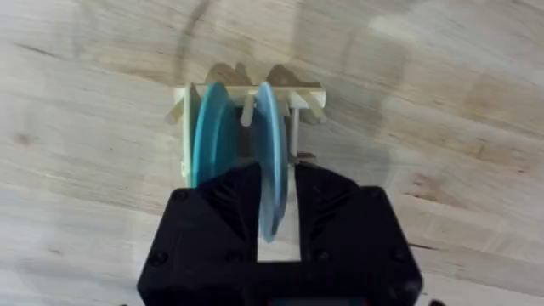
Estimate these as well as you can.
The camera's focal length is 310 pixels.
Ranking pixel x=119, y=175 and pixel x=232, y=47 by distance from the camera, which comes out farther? Pixel x=119, y=175
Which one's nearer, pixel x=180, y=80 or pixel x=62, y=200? Pixel x=180, y=80
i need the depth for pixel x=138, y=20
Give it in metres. 0.246 meters
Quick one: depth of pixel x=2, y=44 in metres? 0.250 meters
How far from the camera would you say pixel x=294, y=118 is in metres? 0.276 meters
